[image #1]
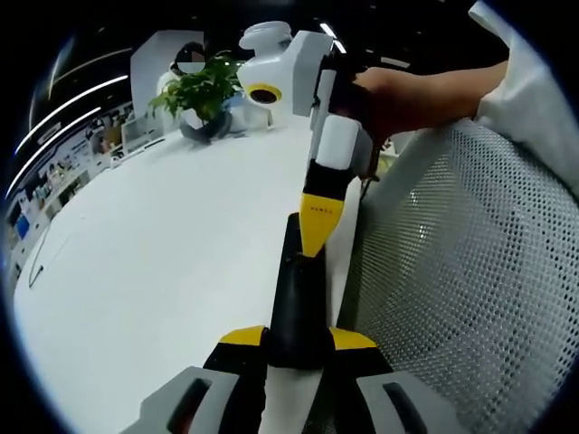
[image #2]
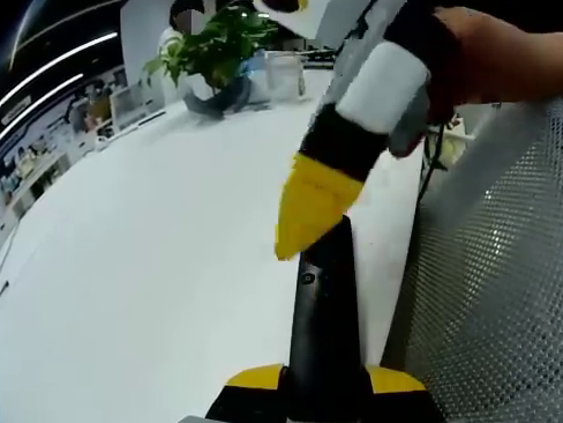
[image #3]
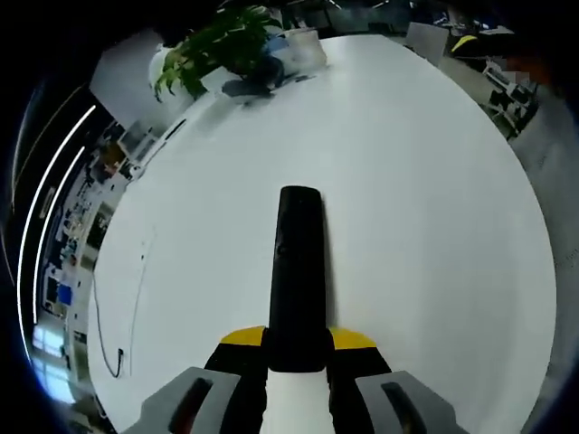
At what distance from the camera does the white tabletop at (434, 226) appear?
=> approx. 0.135 metres
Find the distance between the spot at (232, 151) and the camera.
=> approx. 0.288 metres
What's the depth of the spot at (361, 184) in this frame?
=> approx. 0.176 metres
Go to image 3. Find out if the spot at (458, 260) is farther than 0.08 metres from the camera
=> yes
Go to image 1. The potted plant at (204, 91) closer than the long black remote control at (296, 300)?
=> no
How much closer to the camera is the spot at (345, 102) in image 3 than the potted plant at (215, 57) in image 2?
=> 0.277 metres
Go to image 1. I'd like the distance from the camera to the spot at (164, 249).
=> approx. 0.184 metres
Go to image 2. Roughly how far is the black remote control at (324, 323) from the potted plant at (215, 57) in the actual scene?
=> approx. 0.656 metres
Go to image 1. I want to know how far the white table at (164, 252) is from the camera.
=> approx. 0.180 metres
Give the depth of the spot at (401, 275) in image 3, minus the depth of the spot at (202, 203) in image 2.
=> -0.136 metres
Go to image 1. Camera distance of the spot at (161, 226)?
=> approx. 0.214 metres
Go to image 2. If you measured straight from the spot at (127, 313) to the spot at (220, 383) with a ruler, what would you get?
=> approx. 0.108 metres
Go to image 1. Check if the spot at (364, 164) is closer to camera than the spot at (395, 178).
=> yes
